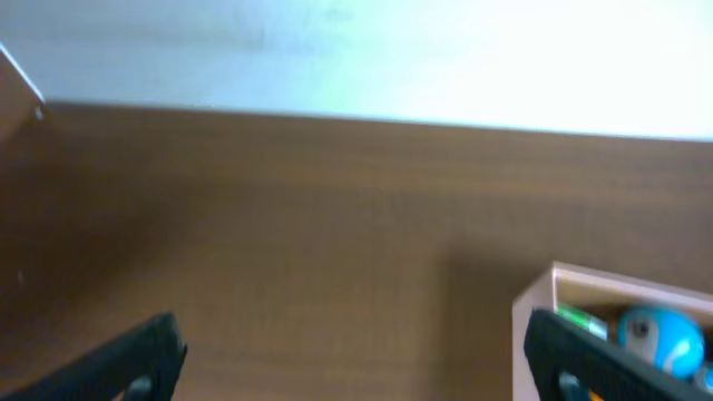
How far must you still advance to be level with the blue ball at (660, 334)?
approximately 15.7 centimeters
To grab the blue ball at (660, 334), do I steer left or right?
right
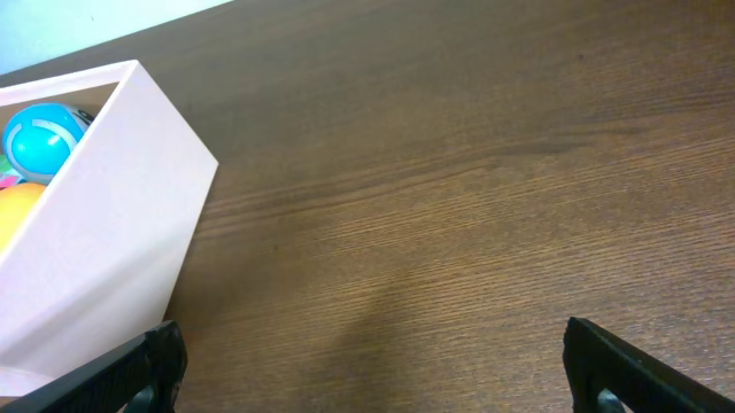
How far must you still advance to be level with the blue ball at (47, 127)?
approximately 17.1 centimeters
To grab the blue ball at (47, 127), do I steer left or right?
left
